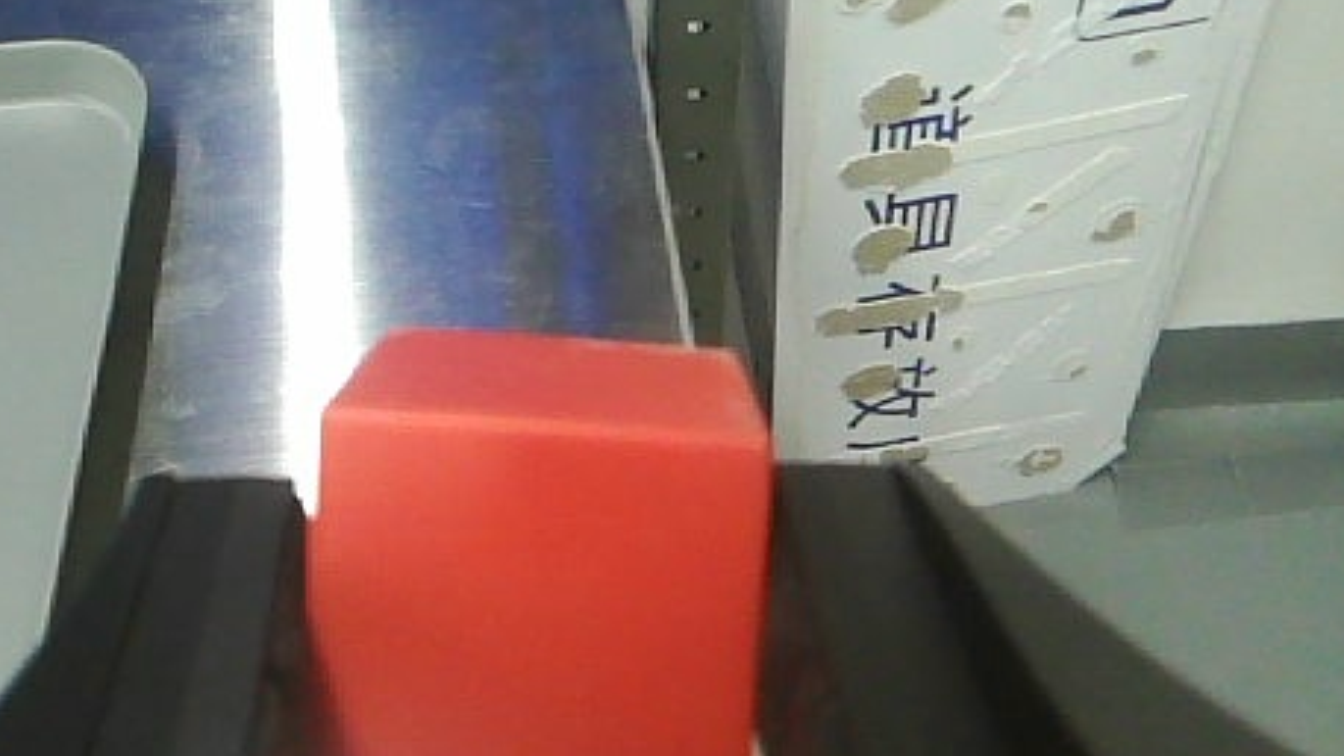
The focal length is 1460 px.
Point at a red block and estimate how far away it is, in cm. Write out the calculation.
Position in the image: (545, 516)
Edges: (310, 584), (758, 618)
Size in the image = sqrt((758 - 310)^2 + (618 - 584)^2) = 449 px
Real size: about 3.0 cm
Distance = focal length * real size / size in the image = 1460 * 3.0 / 449 = 9.8 cm
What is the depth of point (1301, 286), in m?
1.120
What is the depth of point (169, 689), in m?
0.083
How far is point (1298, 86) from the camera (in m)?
0.962
